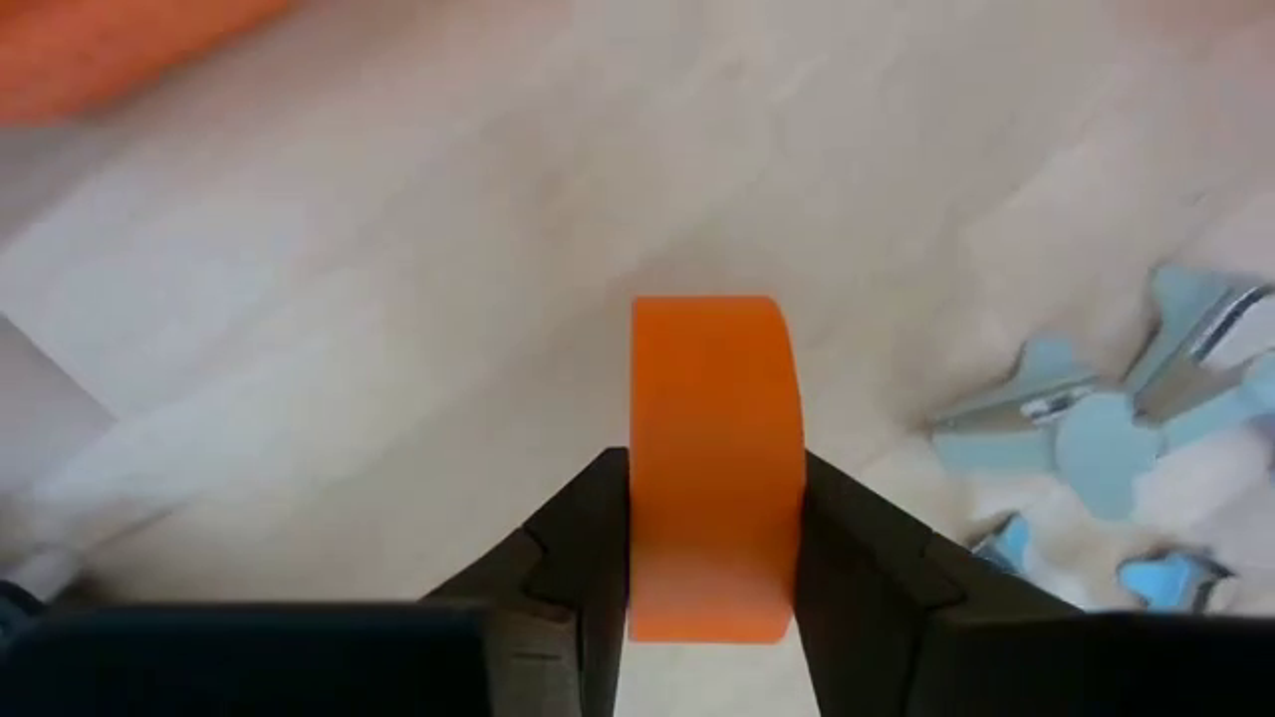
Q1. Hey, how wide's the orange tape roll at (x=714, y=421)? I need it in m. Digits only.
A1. 0.024

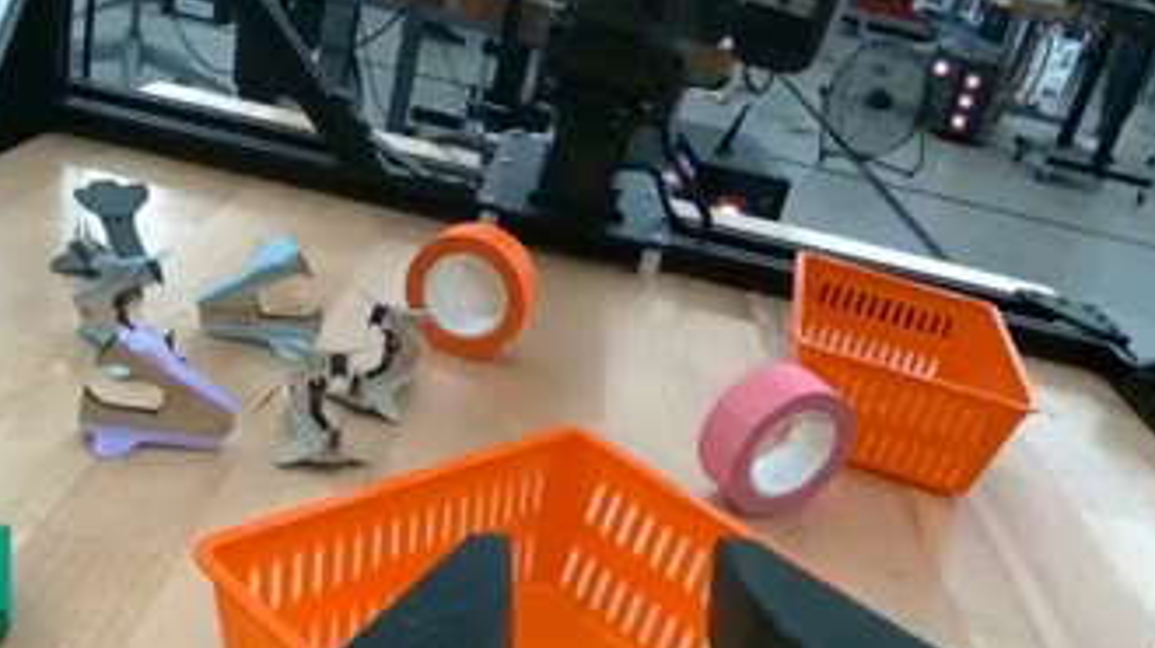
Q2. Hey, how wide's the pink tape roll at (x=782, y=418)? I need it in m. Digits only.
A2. 0.059

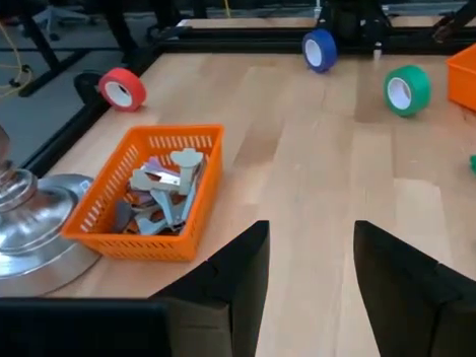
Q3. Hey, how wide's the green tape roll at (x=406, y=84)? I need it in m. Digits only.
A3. 0.060

